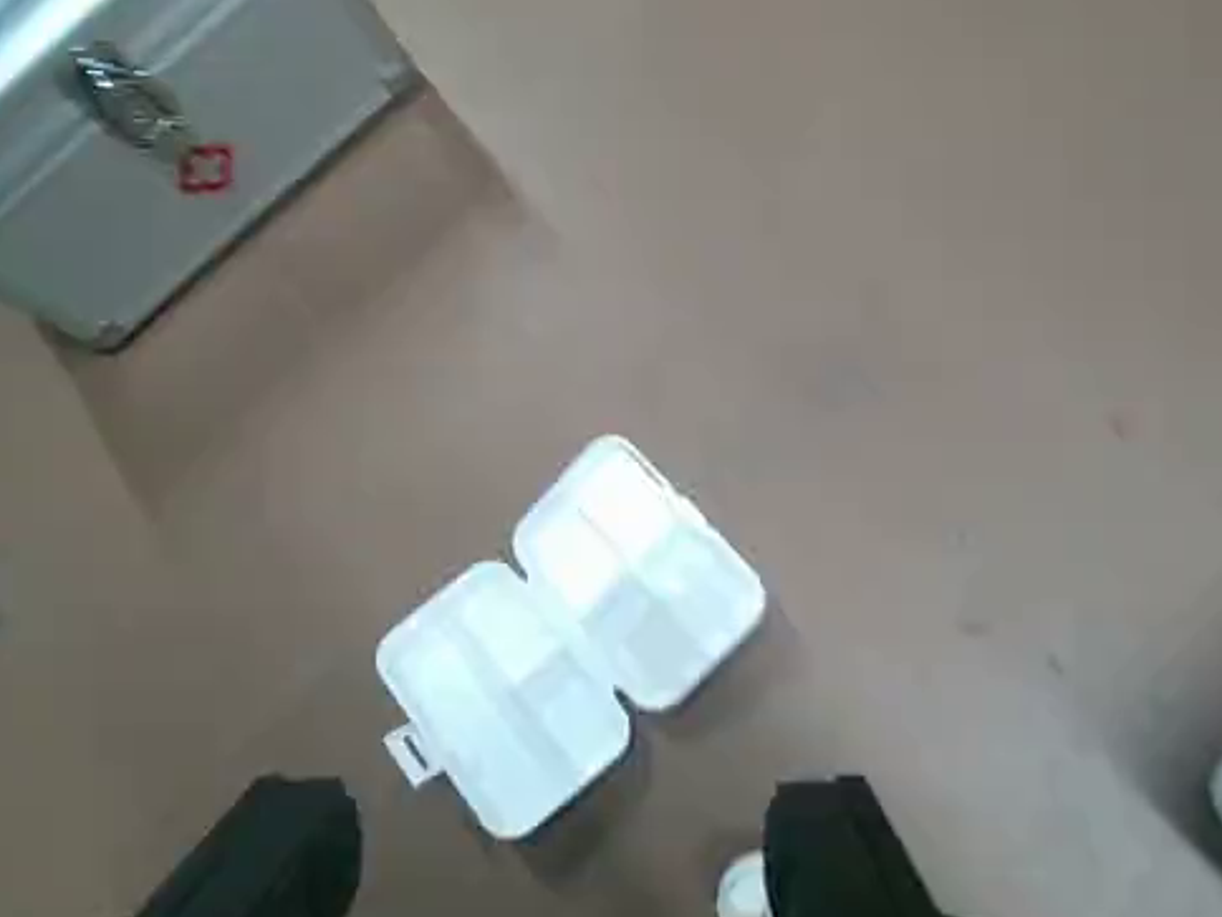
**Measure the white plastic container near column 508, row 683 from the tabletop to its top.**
27 millimeters

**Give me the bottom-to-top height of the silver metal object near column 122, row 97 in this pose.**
138 millimeters

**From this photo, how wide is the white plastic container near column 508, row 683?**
100 millimeters

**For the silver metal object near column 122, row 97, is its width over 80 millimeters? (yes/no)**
No

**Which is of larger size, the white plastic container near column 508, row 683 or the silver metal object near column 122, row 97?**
The white plastic container

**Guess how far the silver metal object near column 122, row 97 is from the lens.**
451 millimeters

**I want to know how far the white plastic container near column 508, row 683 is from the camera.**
428 millimeters

